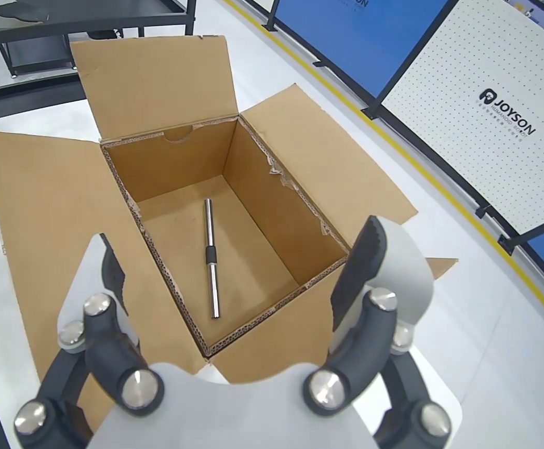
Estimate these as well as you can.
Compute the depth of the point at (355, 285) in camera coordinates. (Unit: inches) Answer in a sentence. Seen from the camera, the point at (355, 285) lies at a depth of 3.6 inches.
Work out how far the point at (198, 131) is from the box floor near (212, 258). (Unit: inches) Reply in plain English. Straight-line distance, the point at (198, 131) to the box floor near (212, 258): 8.4 inches.
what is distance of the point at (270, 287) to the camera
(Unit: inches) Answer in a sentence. In this image, the depth of the point at (270, 287) is roughly 17.9 inches.
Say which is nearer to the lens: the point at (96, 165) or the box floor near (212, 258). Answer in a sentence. Between the point at (96, 165) and the box floor near (212, 258), the one closer to the camera is the point at (96, 165).
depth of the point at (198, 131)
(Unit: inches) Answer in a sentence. The point at (198, 131) appears at a camera distance of 15.5 inches.
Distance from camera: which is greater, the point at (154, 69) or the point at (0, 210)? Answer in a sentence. In this photo, of the point at (154, 69) and the point at (0, 210), the more distant one is the point at (154, 69).
